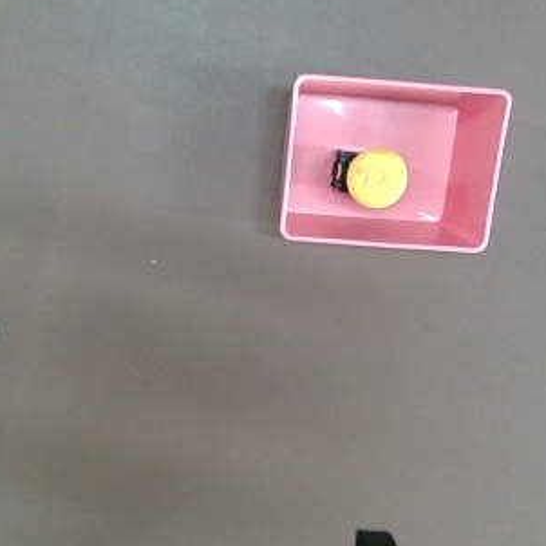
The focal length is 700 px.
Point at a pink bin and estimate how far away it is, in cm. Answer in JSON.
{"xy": [447, 131], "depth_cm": 52.7}
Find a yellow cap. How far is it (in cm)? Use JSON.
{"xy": [375, 179], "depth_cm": 45.4}
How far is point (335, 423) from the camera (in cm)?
58.8
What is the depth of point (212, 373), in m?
0.574
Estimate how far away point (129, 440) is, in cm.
58.7
